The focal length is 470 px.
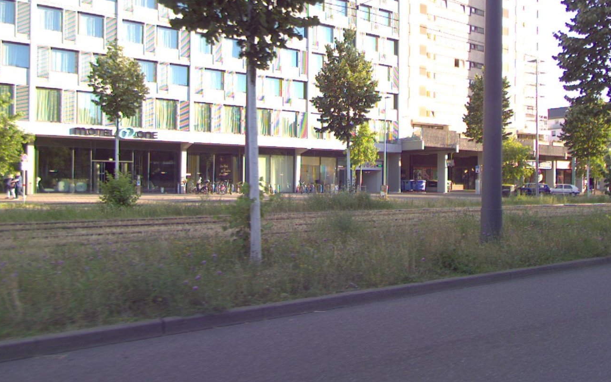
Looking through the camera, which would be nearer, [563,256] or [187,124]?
[563,256]

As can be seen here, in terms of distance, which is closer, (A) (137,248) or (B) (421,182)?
(A) (137,248)

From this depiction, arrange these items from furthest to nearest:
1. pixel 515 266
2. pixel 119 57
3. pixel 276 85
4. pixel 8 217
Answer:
pixel 276 85 → pixel 119 57 → pixel 8 217 → pixel 515 266

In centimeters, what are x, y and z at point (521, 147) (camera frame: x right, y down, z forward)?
(2313, -451, 5049)

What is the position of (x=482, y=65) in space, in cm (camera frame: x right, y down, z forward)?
(335, -229, 886)

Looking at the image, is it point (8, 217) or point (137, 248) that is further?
point (8, 217)

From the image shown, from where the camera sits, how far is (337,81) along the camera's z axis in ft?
67.7

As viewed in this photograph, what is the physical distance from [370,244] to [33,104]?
107 ft

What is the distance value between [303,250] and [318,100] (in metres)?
15.1

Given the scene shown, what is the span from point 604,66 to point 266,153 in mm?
44087

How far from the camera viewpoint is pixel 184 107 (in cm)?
3780

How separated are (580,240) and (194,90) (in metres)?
34.0

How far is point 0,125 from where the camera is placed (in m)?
24.4

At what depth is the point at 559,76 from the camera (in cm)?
1248

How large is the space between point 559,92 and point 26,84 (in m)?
32.9

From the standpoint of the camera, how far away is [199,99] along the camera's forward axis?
128ft

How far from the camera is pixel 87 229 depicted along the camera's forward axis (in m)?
10.2

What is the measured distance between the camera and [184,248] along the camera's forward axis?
694cm

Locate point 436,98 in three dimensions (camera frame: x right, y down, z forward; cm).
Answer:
(1971, -1337, 7029)

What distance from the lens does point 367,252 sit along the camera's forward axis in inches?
279

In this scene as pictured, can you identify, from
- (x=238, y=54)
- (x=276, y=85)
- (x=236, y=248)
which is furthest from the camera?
(x=276, y=85)

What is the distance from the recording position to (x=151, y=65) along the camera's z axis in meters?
36.5

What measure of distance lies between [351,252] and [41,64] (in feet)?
110
